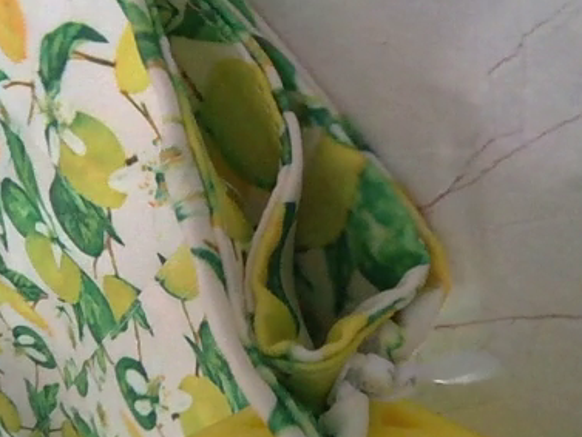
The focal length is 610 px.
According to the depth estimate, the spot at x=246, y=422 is 8.0 centimeters from the camera.
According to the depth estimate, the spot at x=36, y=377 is 20.9 centimeters from the camera.
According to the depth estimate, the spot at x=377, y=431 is 7.7 centimeters from the camera.
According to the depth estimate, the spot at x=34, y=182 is 14.8 centimeters from the camera.
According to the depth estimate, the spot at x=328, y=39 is 8.7 centimeters from the camera.
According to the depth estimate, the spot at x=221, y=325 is 8.1 centimeters from the camera.
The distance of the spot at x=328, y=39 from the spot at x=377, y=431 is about 5.4 centimeters.
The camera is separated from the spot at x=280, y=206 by 8.6 centimeters.
